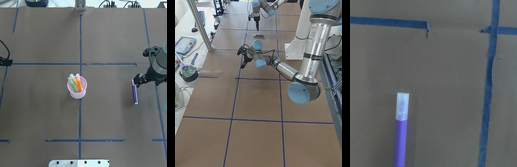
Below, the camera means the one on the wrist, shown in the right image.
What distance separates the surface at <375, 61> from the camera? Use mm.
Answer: 211 millimetres, roughly.
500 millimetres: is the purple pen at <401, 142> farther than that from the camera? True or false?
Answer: false
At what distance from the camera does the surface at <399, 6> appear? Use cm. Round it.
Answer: 21 centimetres or so.
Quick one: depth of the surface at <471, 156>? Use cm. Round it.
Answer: I'd estimate 22 centimetres.
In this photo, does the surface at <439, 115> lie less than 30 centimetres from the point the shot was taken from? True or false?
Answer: true
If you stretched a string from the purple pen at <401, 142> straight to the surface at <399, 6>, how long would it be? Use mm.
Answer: Roughly 179 millimetres.
